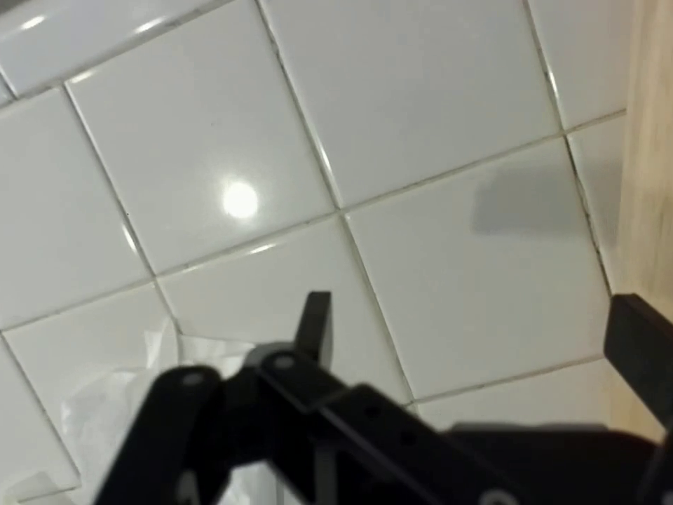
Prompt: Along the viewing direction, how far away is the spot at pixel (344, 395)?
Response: 97 mm

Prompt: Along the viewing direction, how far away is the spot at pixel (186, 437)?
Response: 93 mm

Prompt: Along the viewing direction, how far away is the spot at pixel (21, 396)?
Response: 336 mm

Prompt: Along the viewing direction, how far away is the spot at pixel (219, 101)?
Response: 258 mm

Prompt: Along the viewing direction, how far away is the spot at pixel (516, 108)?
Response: 228 mm

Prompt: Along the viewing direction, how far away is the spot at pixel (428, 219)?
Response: 250 mm

